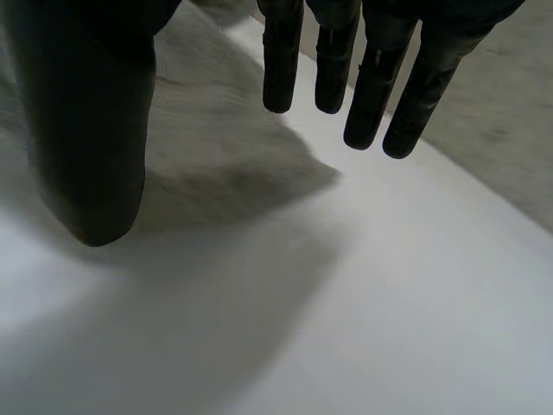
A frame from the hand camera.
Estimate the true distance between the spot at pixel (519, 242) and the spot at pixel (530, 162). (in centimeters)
Around 17 centimeters.

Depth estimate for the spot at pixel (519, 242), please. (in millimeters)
Around 423 millimeters.

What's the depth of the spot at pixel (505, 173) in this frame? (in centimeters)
Around 54 centimeters.

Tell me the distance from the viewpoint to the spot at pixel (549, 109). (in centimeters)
Around 49 centimeters.

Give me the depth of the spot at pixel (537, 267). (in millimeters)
Around 381 millimeters.

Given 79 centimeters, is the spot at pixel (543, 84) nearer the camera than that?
Yes.

